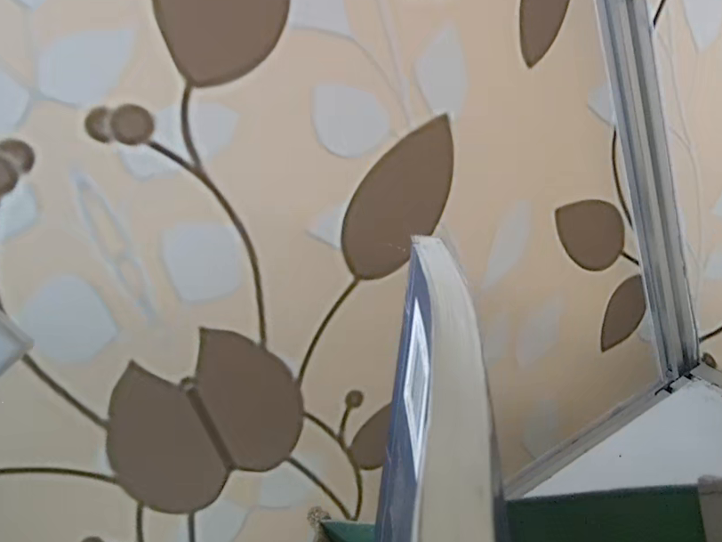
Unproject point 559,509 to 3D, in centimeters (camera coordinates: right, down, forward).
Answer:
(7.9, 8.7, 22.5)

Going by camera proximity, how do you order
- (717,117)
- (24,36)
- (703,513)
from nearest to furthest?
(703,513) → (24,36) → (717,117)

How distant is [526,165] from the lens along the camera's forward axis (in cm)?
56.6

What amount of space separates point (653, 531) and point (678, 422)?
0.407 m

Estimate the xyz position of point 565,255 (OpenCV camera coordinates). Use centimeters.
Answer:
(21.7, -1.5, 60.1)

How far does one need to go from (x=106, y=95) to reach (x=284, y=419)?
28.7 cm

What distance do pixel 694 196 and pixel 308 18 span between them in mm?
392

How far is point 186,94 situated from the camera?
1.553ft

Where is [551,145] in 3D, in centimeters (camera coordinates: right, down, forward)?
(19.1, -11.6, 56.8)

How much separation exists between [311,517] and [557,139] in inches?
16.50

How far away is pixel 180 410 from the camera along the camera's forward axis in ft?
1.738

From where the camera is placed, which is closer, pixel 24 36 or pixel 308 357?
pixel 24 36

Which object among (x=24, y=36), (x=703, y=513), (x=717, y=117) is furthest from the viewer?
(x=717, y=117)

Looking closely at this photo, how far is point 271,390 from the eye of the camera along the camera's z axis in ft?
1.796

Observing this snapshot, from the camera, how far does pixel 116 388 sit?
1.677 feet

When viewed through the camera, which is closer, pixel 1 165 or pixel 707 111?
pixel 1 165

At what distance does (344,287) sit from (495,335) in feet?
0.556

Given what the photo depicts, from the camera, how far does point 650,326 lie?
25.75 inches

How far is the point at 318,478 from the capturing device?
0.583 meters

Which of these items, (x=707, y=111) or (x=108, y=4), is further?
(x=707, y=111)

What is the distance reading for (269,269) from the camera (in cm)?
52.2

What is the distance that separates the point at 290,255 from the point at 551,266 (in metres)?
0.269

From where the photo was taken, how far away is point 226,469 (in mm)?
553
